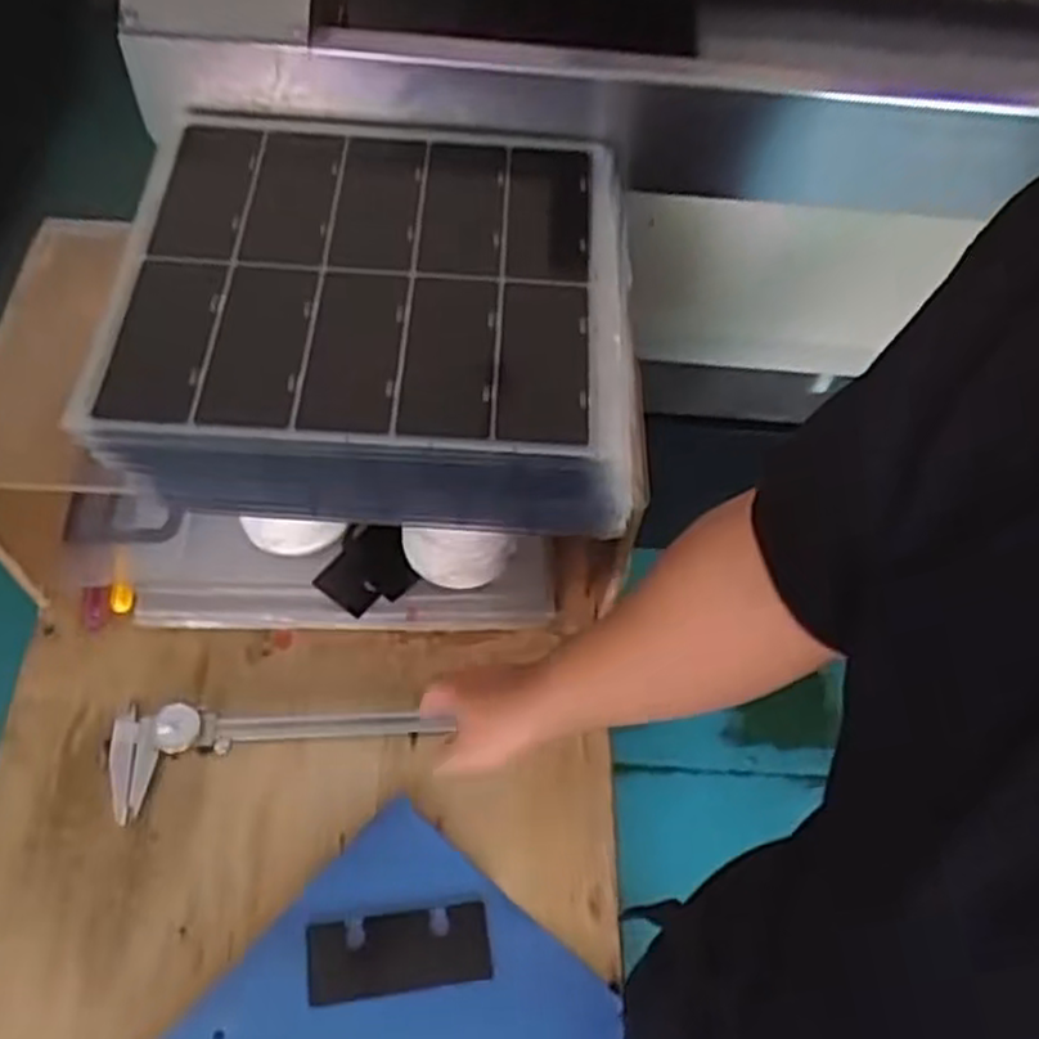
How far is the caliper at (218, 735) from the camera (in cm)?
74.9
